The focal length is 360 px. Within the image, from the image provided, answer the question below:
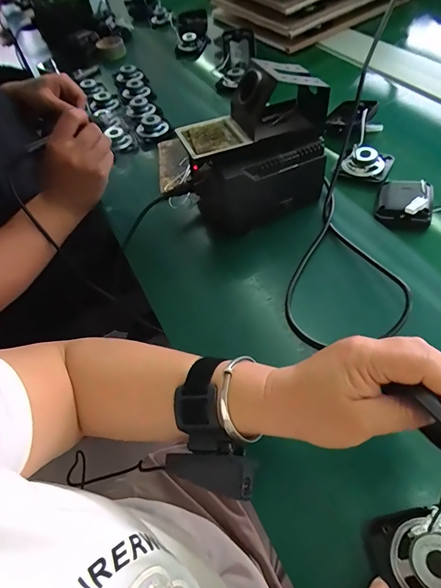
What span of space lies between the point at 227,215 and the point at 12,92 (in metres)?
0.66

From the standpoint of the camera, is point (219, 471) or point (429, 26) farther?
point (429, 26)

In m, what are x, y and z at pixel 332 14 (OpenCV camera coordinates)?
(0.229, -0.573, 0.740)

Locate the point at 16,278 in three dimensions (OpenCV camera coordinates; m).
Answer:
(-0.294, -0.022, 0.520)

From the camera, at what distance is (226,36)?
0.73 metres

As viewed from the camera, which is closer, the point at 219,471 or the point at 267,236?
the point at 219,471

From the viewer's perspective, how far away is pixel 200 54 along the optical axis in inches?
34.42

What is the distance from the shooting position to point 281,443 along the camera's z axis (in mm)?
307

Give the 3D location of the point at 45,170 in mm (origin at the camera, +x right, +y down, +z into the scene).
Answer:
(-256, -180, 529)

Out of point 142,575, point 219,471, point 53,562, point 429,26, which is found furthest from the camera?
point 429,26

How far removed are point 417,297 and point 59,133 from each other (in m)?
0.48

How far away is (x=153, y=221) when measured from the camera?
0.49m

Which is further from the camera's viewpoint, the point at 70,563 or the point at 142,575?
the point at 142,575

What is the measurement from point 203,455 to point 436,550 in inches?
6.54

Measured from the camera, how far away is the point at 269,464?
1.000 feet

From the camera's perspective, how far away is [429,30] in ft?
2.76

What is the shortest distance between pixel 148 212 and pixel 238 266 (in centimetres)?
14.5

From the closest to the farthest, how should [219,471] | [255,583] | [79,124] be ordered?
[219,471], [255,583], [79,124]

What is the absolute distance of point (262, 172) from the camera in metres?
0.41

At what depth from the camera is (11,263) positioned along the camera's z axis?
51.1cm

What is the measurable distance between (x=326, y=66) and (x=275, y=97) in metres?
0.47

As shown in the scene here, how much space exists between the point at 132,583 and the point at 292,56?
86.6 cm

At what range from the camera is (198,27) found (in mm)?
858
